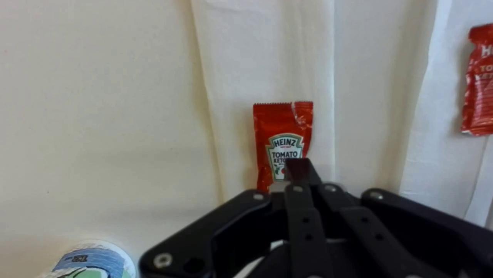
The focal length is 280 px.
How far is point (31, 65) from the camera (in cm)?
18.0
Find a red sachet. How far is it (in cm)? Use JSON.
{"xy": [279, 129], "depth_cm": 18.7}
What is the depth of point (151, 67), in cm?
18.0
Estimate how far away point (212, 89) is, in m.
0.183
